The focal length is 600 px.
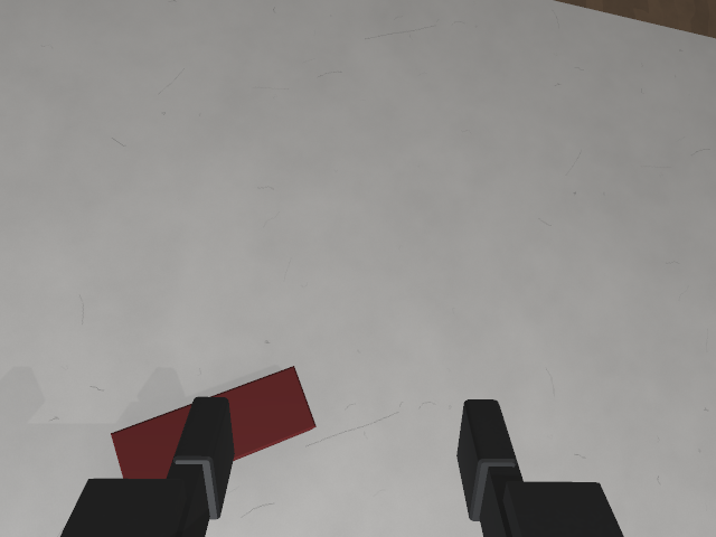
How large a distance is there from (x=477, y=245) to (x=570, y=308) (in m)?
0.084

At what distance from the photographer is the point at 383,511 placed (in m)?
0.382

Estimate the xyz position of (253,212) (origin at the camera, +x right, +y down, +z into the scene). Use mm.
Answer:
(-75, -41, 430)

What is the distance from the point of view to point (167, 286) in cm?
40.3

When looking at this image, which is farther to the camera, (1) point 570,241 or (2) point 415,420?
(1) point 570,241

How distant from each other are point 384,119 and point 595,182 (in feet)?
0.593

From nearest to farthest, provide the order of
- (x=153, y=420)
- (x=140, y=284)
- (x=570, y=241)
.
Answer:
1. (x=153, y=420)
2. (x=140, y=284)
3. (x=570, y=241)

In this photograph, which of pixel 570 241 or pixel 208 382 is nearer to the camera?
pixel 208 382

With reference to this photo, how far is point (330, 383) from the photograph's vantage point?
15.80 inches

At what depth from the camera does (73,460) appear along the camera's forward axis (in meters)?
0.361

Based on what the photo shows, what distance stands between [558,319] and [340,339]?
0.542 ft

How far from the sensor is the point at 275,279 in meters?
0.417

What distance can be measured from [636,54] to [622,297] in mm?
234

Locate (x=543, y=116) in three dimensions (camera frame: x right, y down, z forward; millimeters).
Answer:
(155, -127, 499)

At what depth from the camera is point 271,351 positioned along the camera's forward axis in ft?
1.316

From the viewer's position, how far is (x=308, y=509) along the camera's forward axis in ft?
1.229

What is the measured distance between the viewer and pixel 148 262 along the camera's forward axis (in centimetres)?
40.6
